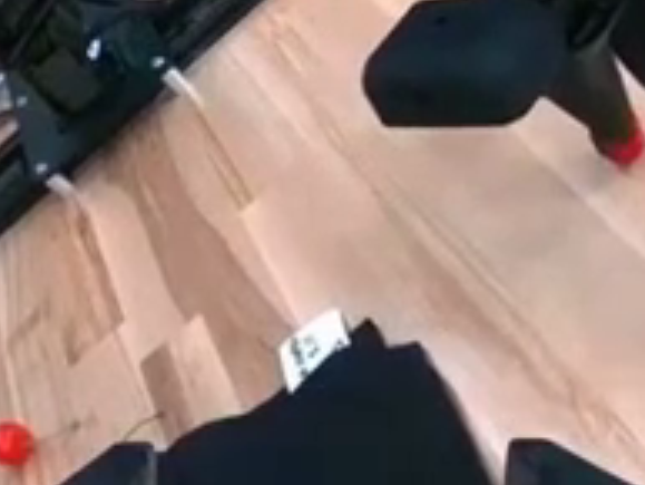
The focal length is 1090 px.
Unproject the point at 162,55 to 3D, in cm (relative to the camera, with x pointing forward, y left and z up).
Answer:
(74.0, 10.9, 12.6)

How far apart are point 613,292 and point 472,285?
67mm

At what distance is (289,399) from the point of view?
0.488 meters

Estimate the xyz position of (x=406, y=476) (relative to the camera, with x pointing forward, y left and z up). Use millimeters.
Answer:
(427, -32, -92)

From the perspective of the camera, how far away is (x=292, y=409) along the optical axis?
0.480 meters

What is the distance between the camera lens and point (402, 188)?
55.0 centimetres

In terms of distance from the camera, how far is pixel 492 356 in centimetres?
45.1

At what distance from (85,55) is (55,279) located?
0.159 m

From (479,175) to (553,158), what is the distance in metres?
0.037

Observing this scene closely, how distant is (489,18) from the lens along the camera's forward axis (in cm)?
36.4

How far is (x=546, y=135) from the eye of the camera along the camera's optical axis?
1.687ft

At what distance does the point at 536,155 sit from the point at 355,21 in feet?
0.662

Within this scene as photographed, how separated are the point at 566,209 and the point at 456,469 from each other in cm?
12.8

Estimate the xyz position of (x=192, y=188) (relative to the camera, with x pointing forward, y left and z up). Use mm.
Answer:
(664, 80, 32)

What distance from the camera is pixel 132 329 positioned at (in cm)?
61.1

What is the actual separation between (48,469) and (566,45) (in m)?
0.359

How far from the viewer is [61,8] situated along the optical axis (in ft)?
2.295

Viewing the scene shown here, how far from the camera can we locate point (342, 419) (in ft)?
1.515
